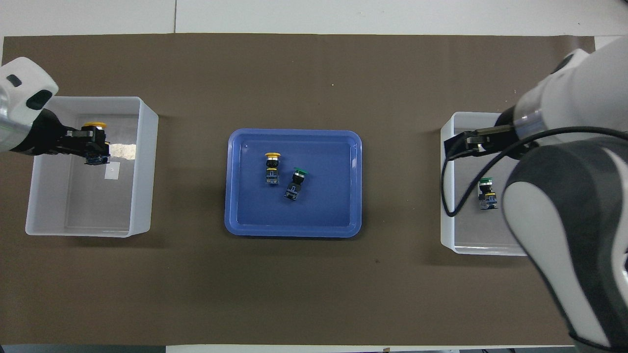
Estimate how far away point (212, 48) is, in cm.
89.0
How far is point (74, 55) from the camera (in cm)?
89.2
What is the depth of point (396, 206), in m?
0.850
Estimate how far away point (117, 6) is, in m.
0.916
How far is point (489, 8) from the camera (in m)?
0.911
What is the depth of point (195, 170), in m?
0.857
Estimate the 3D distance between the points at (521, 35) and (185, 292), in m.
1.089
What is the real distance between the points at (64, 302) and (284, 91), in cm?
75.2
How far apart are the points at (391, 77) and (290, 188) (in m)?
0.396
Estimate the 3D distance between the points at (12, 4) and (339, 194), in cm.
103.5
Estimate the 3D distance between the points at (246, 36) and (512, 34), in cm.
71.0
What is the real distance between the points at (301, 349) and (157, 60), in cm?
82.4
